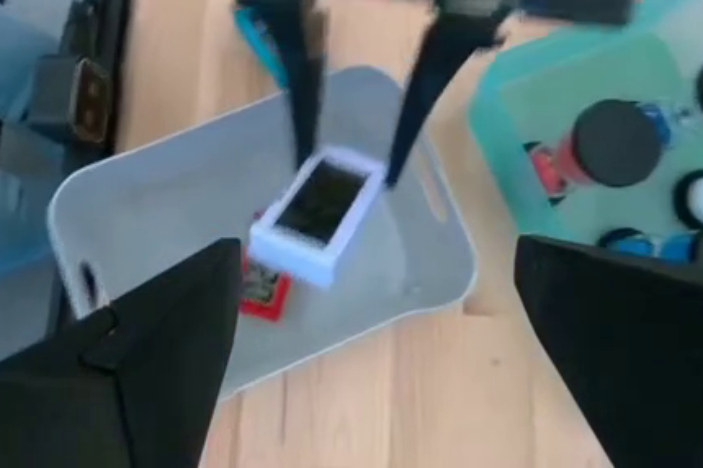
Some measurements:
- Where's the white tray near x=143, y=190 relative to the claw, left or right?
= left
- Compute the distance along the gripper's forward axis from the finger tips to the white tray near x=143, y=190. (in cm) Digits only.
= 21.9
